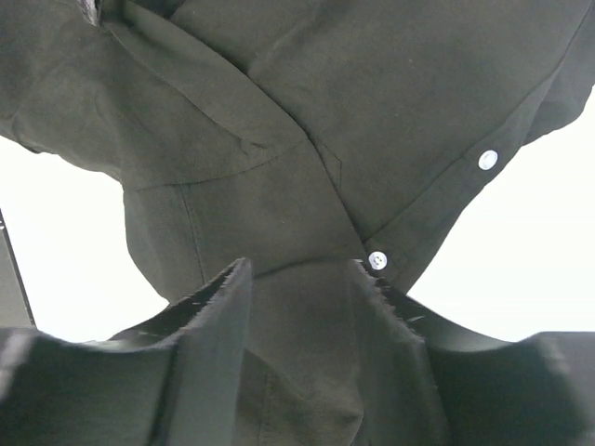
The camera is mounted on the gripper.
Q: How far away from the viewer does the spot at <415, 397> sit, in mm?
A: 63
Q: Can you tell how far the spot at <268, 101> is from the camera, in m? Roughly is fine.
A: 0.22
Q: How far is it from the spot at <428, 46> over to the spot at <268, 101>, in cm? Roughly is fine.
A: 10
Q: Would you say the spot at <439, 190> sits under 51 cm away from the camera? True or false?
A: True
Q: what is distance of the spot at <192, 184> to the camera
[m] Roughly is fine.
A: 0.22
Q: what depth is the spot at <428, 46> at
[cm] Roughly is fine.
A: 22
